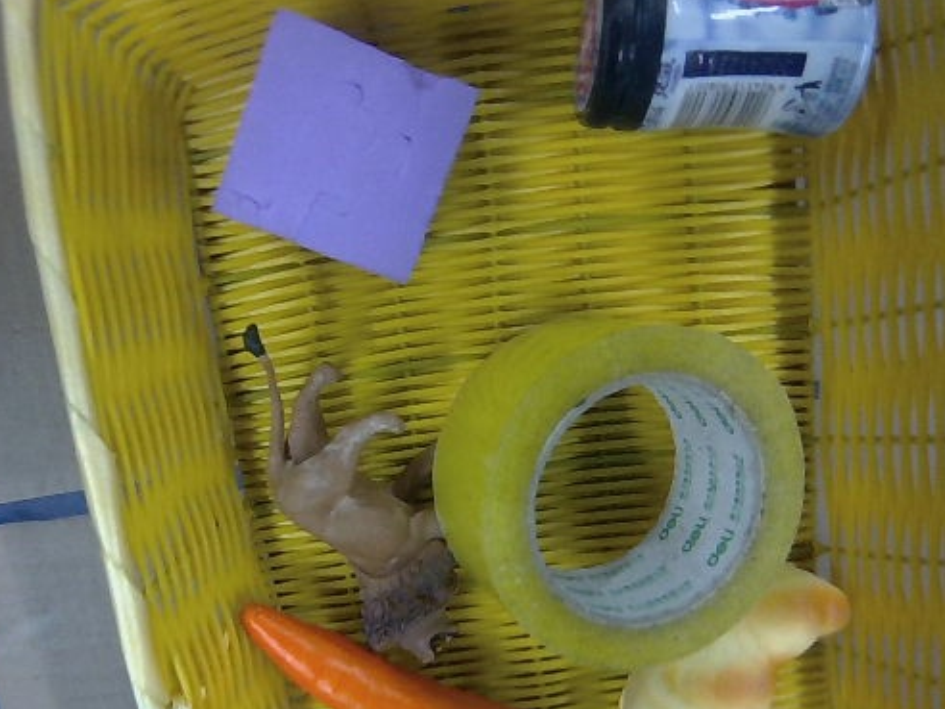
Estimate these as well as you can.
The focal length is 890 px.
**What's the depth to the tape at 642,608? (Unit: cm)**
28.8 centimeters

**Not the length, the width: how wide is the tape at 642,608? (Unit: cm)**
11.6 centimeters

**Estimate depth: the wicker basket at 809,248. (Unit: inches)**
12.2 inches

